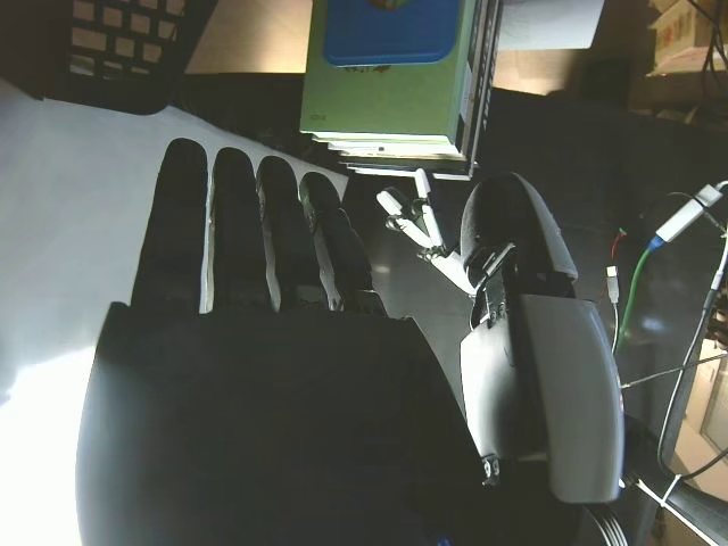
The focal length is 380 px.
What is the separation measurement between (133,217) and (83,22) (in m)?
0.171

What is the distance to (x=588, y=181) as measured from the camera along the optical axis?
935mm

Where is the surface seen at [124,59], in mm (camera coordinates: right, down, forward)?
(-206, -197, 301)

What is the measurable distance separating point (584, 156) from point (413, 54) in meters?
0.748

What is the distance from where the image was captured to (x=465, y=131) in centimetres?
42.0

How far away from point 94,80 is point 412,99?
0.276 meters

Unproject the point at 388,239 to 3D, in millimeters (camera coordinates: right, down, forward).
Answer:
(35, -160, 1007)

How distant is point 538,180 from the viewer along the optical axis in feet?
3.094

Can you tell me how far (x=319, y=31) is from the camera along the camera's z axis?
1.372 feet

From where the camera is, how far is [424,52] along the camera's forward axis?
36.9cm

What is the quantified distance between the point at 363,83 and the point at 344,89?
0.073 ft

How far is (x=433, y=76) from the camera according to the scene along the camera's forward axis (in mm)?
366

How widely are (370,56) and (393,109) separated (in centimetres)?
6.7

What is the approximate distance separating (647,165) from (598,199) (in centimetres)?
15.0

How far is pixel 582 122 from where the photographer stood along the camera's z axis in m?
0.934

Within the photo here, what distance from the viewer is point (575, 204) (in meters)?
0.938

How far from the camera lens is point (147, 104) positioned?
12.11 inches

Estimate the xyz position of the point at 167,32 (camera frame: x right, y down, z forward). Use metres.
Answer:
(-0.170, -0.219, 0.300)
